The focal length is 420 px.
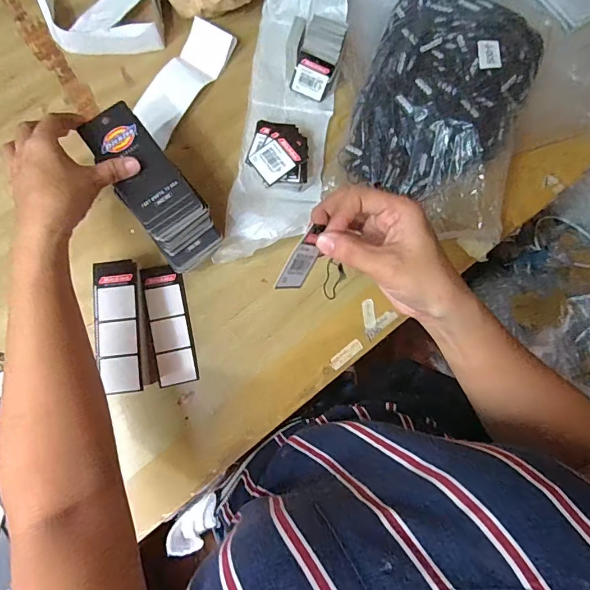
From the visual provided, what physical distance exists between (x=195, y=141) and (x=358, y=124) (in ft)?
0.580

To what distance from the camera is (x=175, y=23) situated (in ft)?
1.628

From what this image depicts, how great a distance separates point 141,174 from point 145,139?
3.2 centimetres

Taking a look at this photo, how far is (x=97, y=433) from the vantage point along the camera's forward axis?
289mm

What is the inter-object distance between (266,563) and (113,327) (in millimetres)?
259

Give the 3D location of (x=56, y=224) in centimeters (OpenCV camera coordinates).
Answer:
(-16.9, -5.0, 29.5)

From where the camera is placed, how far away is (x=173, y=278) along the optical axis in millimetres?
431

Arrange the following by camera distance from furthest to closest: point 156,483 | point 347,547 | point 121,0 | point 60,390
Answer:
point 121,0 → point 156,483 → point 60,390 → point 347,547

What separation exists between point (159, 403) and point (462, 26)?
47.9 cm

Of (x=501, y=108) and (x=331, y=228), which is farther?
(x=501, y=108)

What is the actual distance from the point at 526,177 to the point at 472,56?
139 mm

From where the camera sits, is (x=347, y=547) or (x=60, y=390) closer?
(x=347, y=547)

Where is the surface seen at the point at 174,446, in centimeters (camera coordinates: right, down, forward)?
(-11.6, 14.5, 40.5)

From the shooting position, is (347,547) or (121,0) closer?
(347,547)

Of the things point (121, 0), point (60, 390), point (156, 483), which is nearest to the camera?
point (60, 390)

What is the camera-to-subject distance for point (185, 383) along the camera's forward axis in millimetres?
416

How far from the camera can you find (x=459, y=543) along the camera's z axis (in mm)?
200

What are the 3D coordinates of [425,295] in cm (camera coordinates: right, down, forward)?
(8.4, 0.0, 27.7)

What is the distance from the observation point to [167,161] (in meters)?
0.363

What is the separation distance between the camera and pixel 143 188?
0.360 metres

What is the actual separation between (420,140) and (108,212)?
332 millimetres

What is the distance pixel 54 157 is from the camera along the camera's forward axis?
31.3cm

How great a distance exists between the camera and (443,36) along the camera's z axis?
0.433 metres
